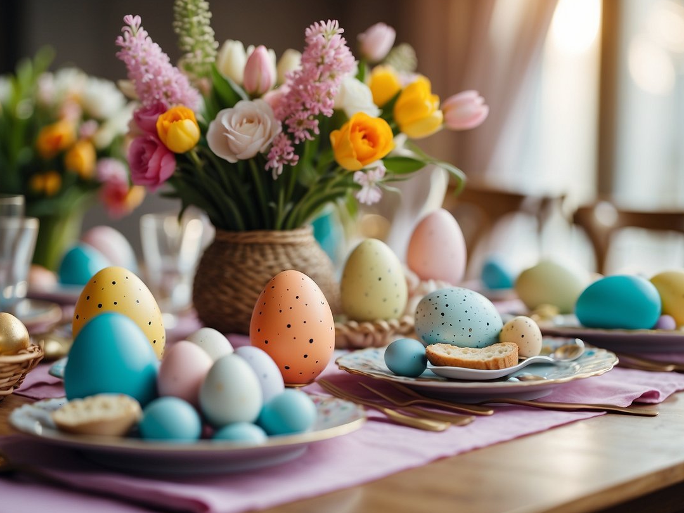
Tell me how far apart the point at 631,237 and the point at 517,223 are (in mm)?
523

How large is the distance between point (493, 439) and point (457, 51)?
3.57m

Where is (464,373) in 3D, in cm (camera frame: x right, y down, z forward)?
(12, 12, 87)

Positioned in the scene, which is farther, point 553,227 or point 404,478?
point 553,227

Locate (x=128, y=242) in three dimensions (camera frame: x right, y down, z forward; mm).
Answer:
(-938, -61, 3742)

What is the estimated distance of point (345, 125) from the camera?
42.2 inches

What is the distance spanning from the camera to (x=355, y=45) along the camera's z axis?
4.72 m

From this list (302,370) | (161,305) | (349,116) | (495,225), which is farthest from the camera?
(495,225)

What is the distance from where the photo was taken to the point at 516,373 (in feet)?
3.01

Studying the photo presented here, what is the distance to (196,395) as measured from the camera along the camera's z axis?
0.69 meters

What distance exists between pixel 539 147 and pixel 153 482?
142 inches

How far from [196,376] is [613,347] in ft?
2.28

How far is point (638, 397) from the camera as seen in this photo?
3.00ft

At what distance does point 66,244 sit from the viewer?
2075mm

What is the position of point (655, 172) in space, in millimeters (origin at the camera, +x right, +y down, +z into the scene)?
(1256, -338, 3460)

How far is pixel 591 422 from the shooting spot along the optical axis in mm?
841

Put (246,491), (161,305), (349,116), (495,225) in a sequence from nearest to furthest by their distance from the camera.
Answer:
1. (246,491)
2. (349,116)
3. (161,305)
4. (495,225)

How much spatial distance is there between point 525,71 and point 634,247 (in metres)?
0.88

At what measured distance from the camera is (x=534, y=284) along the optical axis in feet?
4.48

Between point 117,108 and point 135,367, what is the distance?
1.53 m

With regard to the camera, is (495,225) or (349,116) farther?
(495,225)

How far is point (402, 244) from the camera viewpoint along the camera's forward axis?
3832 mm

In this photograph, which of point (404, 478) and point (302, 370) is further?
point (302, 370)
